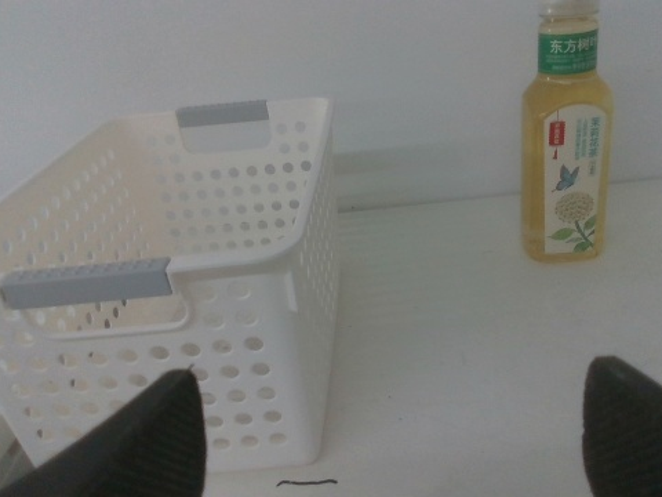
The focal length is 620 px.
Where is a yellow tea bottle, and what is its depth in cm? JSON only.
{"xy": [567, 131], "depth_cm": 44.3}
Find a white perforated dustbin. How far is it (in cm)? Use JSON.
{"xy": [155, 332], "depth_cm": 28.2}
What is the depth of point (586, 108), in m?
0.434
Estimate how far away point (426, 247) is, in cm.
55.8
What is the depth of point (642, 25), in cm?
56.5
